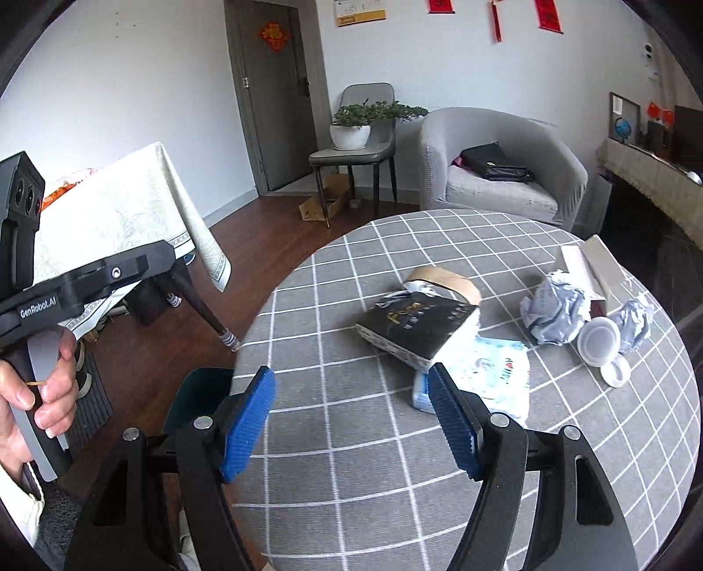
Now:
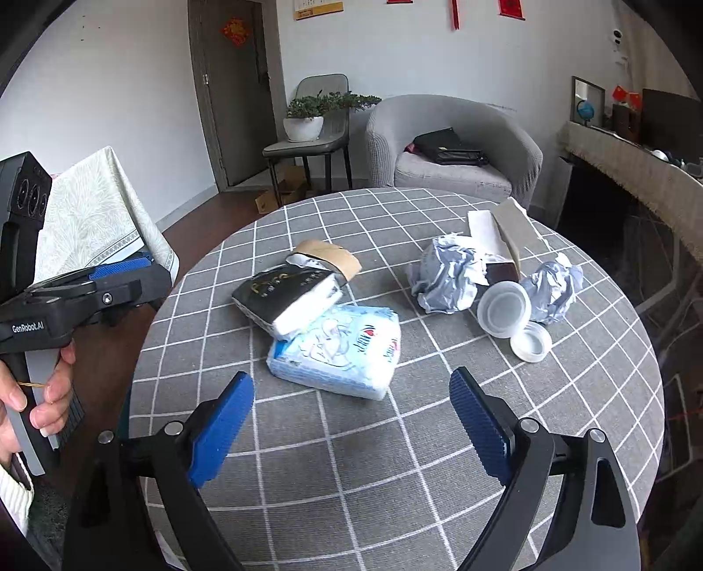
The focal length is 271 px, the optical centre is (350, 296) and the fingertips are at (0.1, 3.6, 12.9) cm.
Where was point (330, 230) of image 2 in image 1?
[429, 253]
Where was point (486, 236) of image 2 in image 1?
[581, 273]
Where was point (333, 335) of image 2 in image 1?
[479, 368]
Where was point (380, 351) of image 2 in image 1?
[520, 383]
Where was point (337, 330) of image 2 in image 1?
[481, 363]
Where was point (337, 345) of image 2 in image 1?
[485, 378]
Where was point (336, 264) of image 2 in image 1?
[464, 294]
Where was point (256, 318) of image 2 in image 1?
[401, 350]
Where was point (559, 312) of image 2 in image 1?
[638, 344]
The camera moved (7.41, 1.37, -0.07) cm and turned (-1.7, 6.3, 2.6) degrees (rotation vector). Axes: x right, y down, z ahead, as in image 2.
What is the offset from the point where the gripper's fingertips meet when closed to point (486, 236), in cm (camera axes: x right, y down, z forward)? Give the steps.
In image 1: (581, 273)
Lens distortion: too large to triangulate
Estimated depth ~ 19.7 cm
Right of the camera ~ 11.1 cm
Down from the camera ~ -4.9 cm
Offset = (right, down, depth) - fingertips = (11.1, -4.9, 19.7) - (0.1, 3.6, 12.9) = (11.0, -8.5, 6.8) cm
Is that point where the fingertips would close? no
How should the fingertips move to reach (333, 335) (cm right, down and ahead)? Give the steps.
In image 1: (479, 368)
Lens distortion: too large to triangulate
Estimated depth ~ 15.8 cm
Right of the camera = (x - centre x) * depth / focal length = (333 - 350) * 15.8 / 271 = -1.0 cm
Down from the camera = (y - centre y) * depth / focal length = (335 - 296) * 15.8 / 271 = 2.3 cm
Offset = (right, down, depth) - fingertips = (-1.0, 2.3, 15.8) - (0.1, 3.6, 12.9) = (-1.1, -1.3, 2.9) cm
Is that point where the fingertips would close? no
